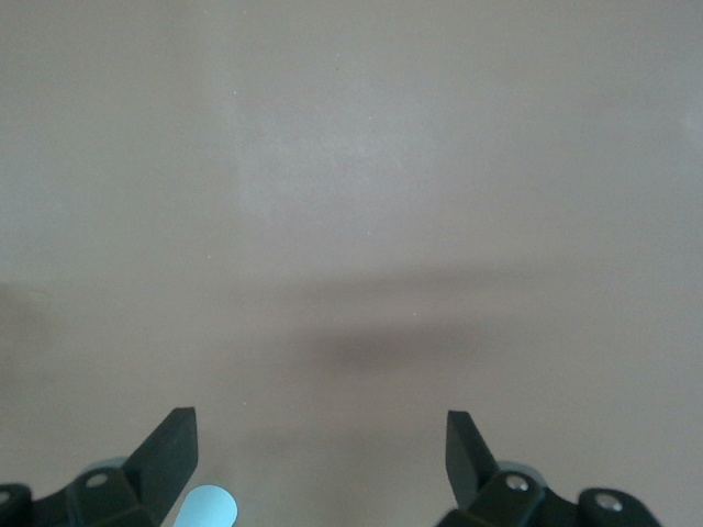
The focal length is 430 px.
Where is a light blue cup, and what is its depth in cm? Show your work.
Position in the image: (209, 509)
Opposite edges: (181, 506), (236, 506)
Span in the image = 236 - 181 = 55 px
True span ≈ 7.2 cm
Depth = focal length · true span / span in the image = 430 · 7.2 / 55 = 56.3 cm
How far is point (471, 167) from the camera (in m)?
0.514
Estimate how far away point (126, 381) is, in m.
0.565
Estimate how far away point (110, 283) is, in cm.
54.7
